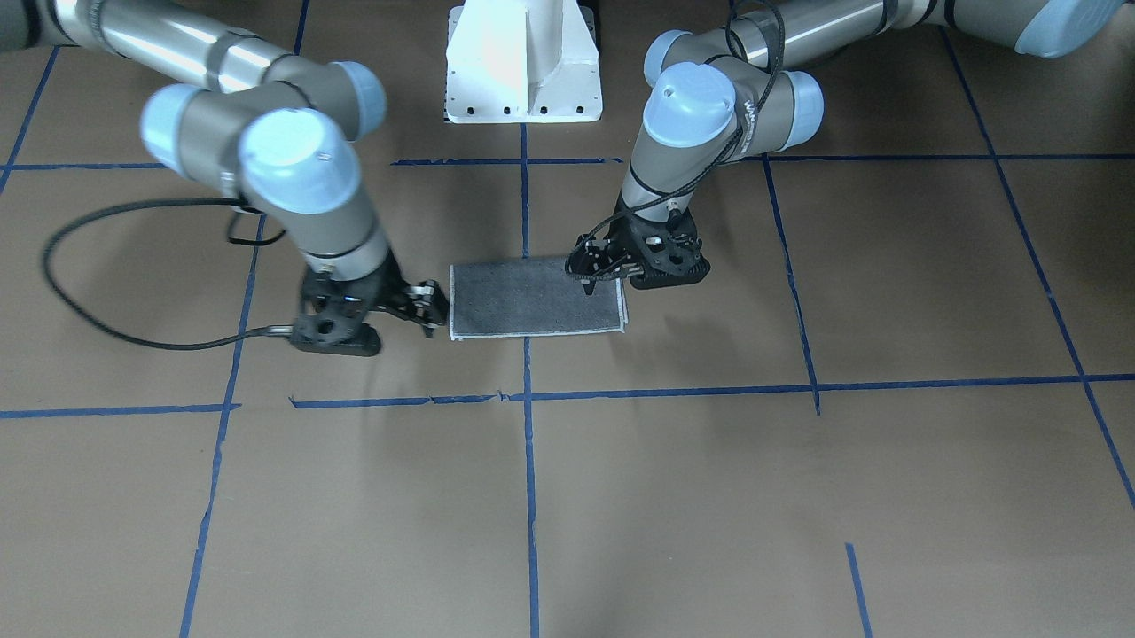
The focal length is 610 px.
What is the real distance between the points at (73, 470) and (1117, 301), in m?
1.49
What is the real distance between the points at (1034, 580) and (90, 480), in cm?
118.7
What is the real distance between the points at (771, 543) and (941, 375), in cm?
36.1
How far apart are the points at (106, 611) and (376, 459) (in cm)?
33.6
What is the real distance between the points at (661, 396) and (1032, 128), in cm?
84.8
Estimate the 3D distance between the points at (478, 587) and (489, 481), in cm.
12.5
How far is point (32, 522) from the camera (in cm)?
74.6
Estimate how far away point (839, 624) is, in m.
0.73
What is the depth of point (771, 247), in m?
0.95
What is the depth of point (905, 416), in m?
0.85
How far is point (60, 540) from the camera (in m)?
0.74
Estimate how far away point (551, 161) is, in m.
1.00
